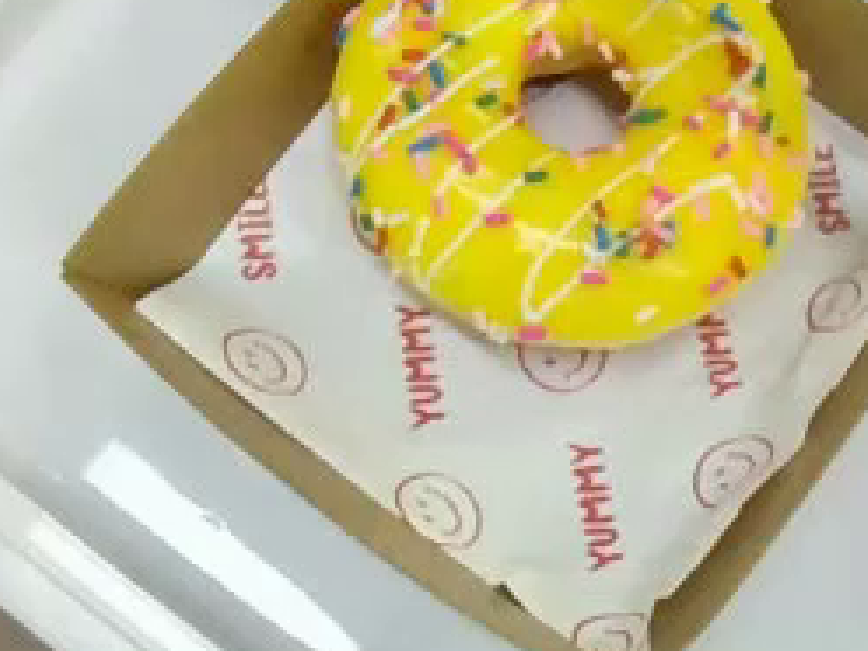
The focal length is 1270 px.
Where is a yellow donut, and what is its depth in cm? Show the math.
Location: (617, 246)
Edges: (337, 119), (806, 119)
Size in the image = 806 - 337 = 469 px
True size ≈ 9.0 cm
Depth = focal length * true size / size in the image = 1270 * 9.0 / 469 = 24.4 cm
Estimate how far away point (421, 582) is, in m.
0.230
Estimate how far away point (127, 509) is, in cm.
23.5
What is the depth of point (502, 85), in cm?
22.9
